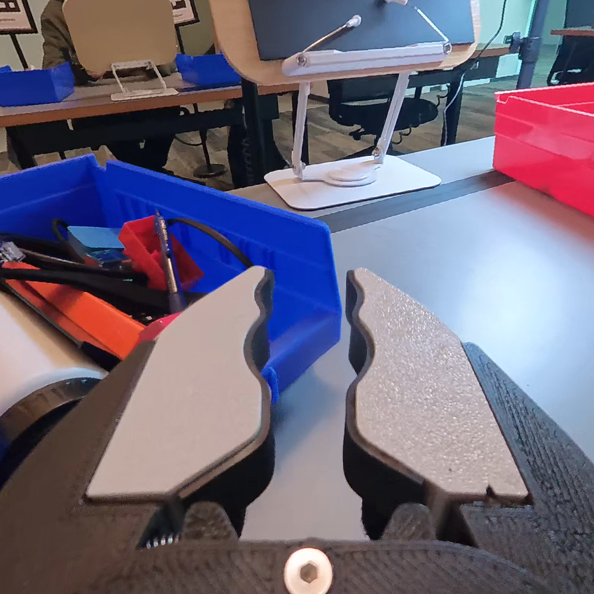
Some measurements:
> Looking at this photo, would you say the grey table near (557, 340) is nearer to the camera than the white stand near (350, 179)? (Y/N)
Y.
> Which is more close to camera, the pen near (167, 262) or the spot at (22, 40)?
The pen near (167, 262).
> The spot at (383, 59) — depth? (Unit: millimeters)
About 459 mm.
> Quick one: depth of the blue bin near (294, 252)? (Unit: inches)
About 10.0 in.
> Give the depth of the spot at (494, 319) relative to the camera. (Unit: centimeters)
About 30.7 cm.
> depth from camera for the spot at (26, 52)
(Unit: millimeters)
About 4163 mm.
